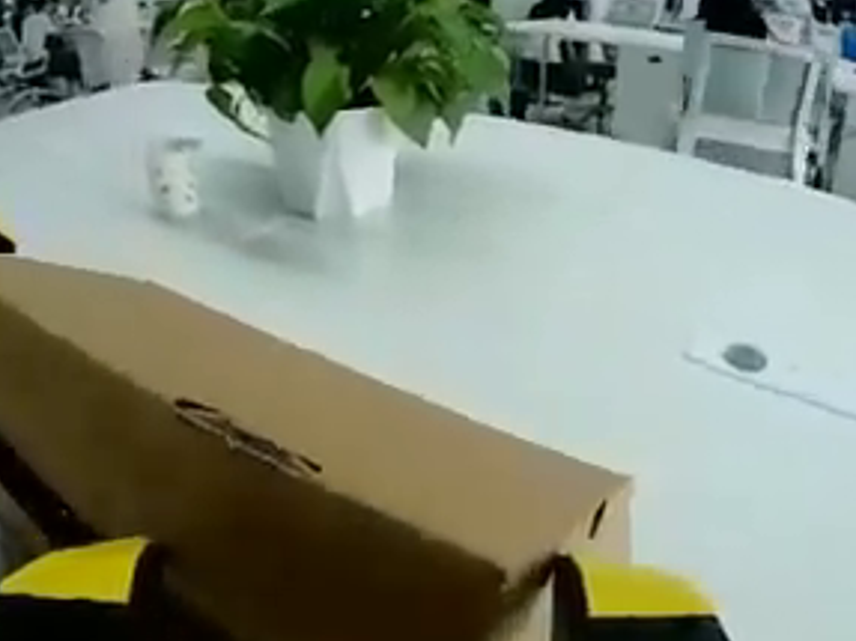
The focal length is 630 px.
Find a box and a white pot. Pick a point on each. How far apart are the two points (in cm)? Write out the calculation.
Box: pixel (362, 535), depth ≈ 9.9 cm
White pot: pixel (335, 177), depth ≈ 67.1 cm
Offset across the image ≈ 13.7 cm
Depth offset = 67.1 − 9.9 = 57.2 cm
Distance = √(offset across the image² + depth offset²) = √(13.7² + 57.2²) = 58.8 cm
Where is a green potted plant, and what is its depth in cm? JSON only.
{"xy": [356, 49], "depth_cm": 59.9}
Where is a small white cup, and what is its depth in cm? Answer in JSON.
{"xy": [168, 159], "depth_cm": 69.9}
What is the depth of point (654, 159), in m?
0.911
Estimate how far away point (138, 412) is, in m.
0.135
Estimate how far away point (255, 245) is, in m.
0.644
